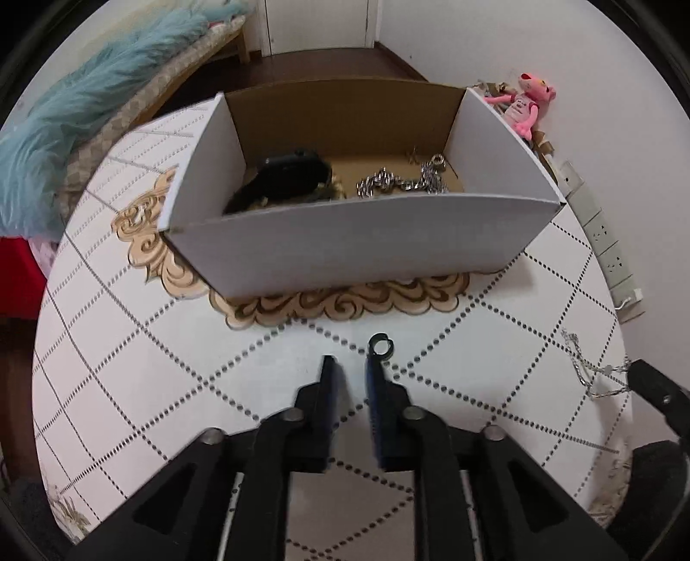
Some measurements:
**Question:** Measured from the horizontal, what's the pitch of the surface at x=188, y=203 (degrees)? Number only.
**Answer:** 87

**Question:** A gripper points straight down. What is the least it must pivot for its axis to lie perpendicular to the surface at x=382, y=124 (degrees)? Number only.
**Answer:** 86

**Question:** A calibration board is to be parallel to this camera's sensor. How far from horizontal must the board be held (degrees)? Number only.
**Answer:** 26

